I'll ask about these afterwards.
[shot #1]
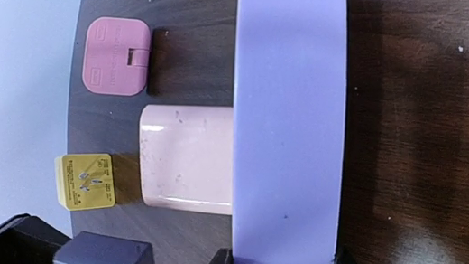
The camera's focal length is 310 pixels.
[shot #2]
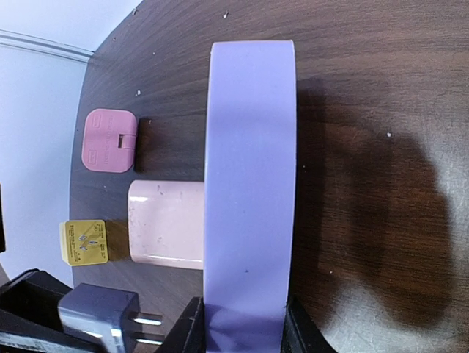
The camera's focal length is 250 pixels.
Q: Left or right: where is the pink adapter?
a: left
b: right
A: a
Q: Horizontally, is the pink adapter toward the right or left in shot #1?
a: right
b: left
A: b
